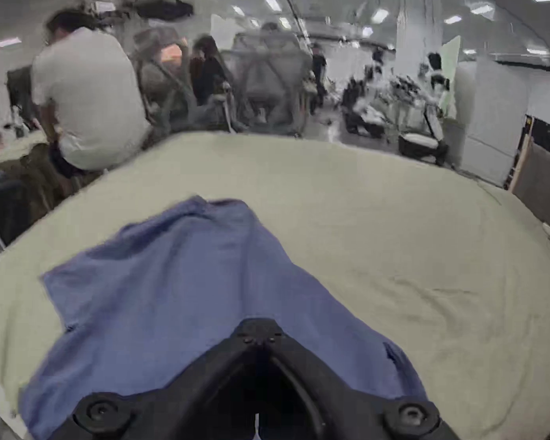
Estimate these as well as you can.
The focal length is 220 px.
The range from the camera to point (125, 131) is 76 centimeters.
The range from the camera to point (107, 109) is 66 centimeters.
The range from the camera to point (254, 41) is 92 centimeters.
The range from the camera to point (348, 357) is 22 centimeters.
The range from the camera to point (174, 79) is 107 centimeters.
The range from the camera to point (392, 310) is 28 centimeters.
